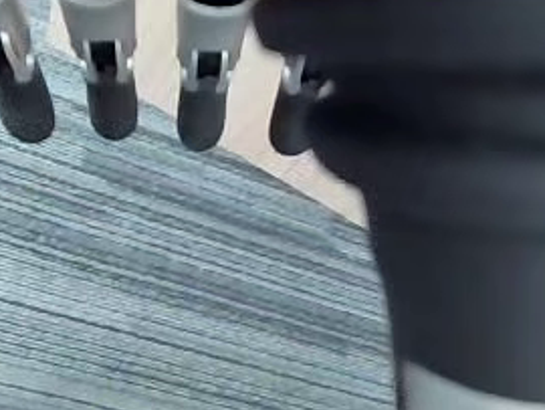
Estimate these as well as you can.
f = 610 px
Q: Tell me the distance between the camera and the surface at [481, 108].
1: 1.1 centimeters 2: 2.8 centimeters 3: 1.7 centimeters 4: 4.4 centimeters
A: 4: 4.4 centimeters
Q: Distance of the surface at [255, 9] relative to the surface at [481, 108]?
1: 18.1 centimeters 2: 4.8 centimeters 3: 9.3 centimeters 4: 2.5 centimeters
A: 4: 2.5 centimeters
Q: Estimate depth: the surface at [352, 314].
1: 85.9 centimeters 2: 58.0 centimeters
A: 2: 58.0 centimeters
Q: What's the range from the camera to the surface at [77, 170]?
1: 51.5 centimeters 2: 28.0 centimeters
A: 1: 51.5 centimeters
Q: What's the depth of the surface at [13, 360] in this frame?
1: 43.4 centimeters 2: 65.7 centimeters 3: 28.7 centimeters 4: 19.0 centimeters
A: 1: 43.4 centimeters
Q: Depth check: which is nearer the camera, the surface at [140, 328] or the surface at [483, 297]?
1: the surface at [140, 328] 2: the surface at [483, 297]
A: 2: the surface at [483, 297]
